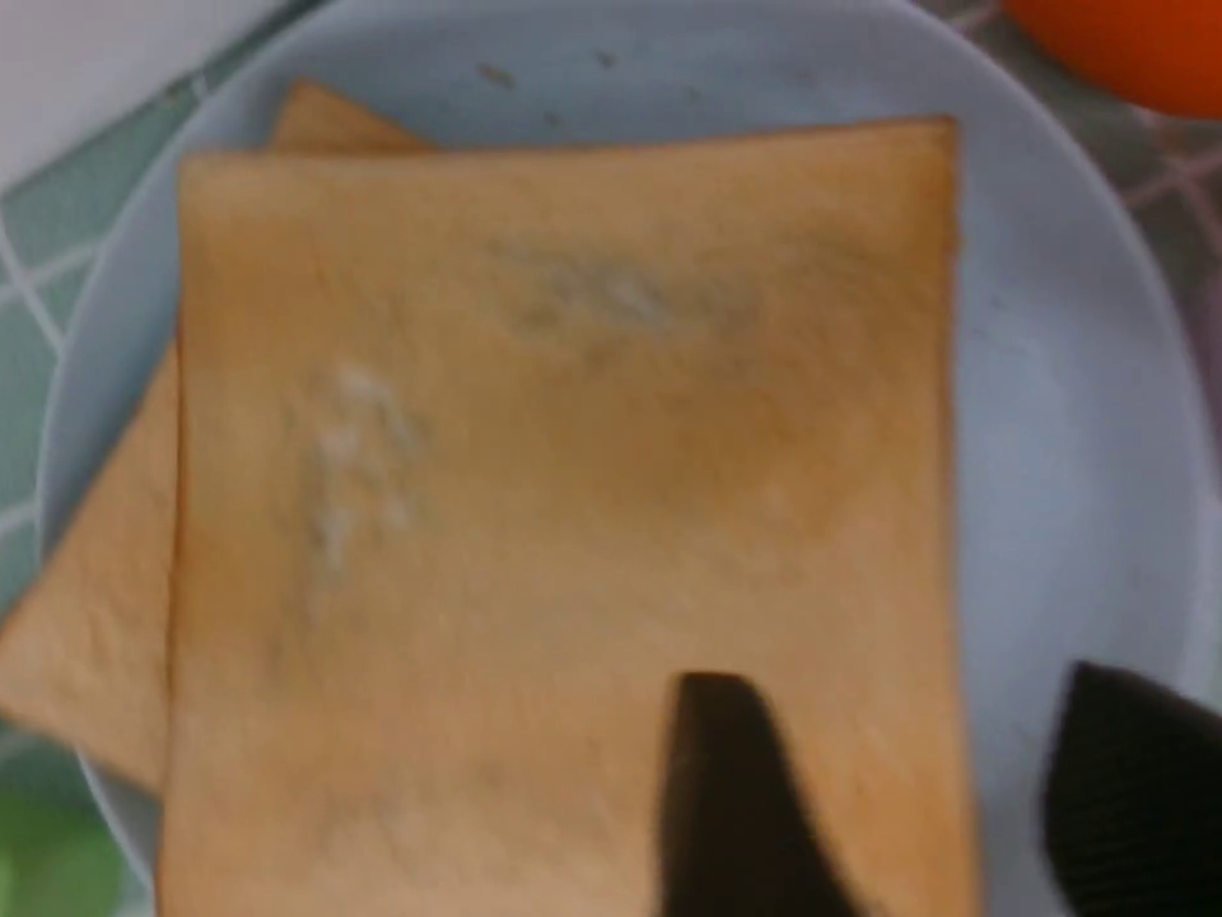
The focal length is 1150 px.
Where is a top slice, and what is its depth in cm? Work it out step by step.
Position in the image: (527, 447)
Edge pixels: (181, 519), (948, 519)
Apparent span = 948 - 181 = 767 px
True span ≈ 11.3 cm
Distance from the camera = focal length × true span / apparent span = 1150 × 11.3 / 767 = 16.9 cm
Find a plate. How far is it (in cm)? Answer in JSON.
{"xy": [1072, 381], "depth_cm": 18.3}
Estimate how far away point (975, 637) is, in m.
0.184
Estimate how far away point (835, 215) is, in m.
0.167
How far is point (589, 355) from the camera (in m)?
0.174
